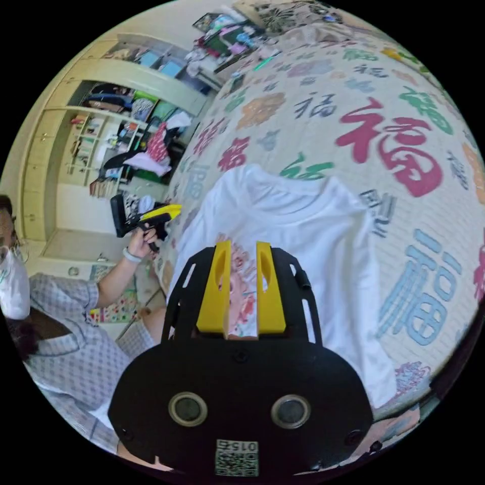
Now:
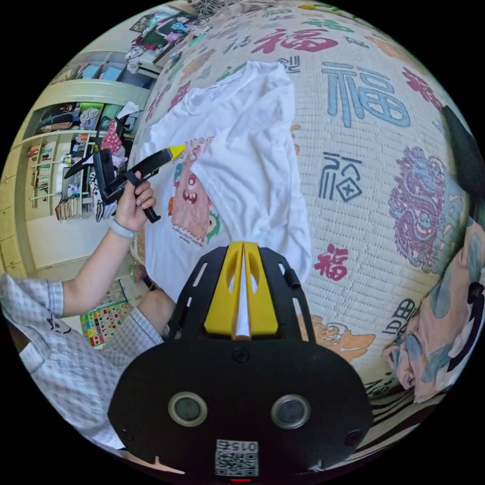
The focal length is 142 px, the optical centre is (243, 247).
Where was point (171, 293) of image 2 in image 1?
hidden
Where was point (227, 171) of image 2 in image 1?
hidden
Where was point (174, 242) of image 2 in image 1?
hidden
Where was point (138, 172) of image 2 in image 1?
moved
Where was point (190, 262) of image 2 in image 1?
hidden
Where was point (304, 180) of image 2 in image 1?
hidden
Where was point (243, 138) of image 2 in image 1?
hidden
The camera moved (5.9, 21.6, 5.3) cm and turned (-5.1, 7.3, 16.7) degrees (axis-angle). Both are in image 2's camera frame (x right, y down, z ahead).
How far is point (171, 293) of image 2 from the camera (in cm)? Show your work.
Match in image 1: hidden, so can't triangulate
Depth by eye ≈ 45.6 cm
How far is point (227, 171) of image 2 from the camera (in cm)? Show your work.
Match in image 1: hidden, so can't triangulate
Depth by eye ≈ 23.8 cm
